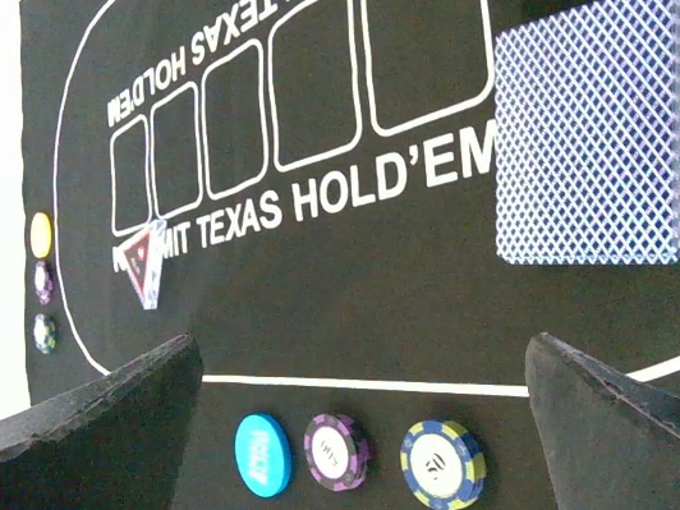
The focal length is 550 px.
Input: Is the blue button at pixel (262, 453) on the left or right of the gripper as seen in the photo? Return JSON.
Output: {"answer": "left"}
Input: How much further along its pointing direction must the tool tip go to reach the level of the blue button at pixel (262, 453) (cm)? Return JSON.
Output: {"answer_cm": 5.0}
